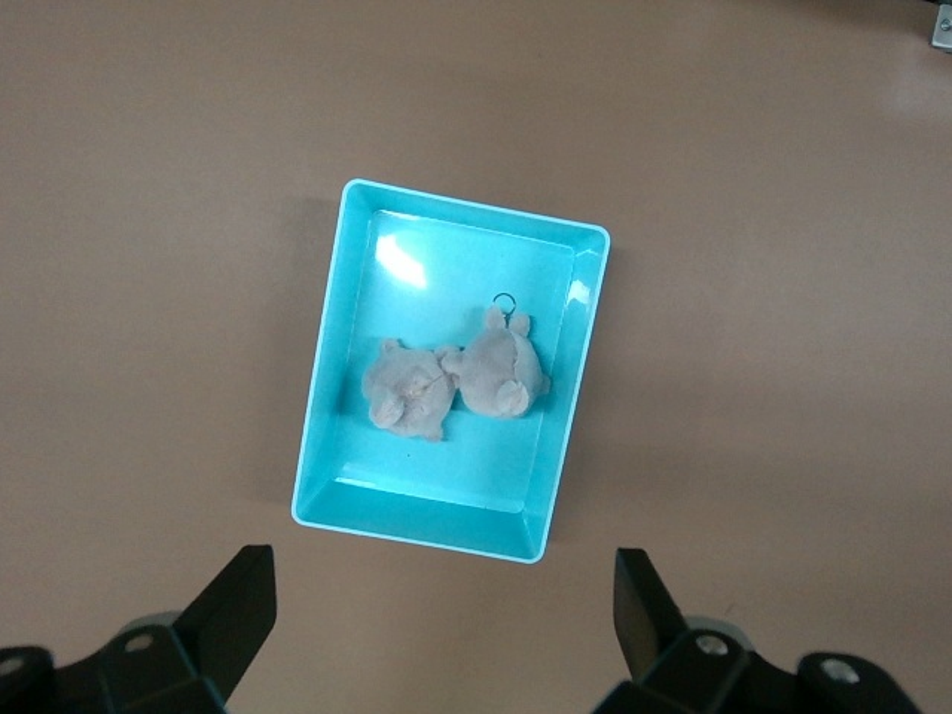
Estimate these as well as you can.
do i go right to grab the blue container seen at column 332, row 372?
Answer:
No.
Quick one: fingertip distance to the plush toy seen at column 499, row 368? I need it in millimetres.
Answer:
About 395 mm.
How much does the wrist need to advance for the fingertips to be even with the blue container seen at column 332, row 372? I need it in millimetres.
Answer:
About 417 mm.
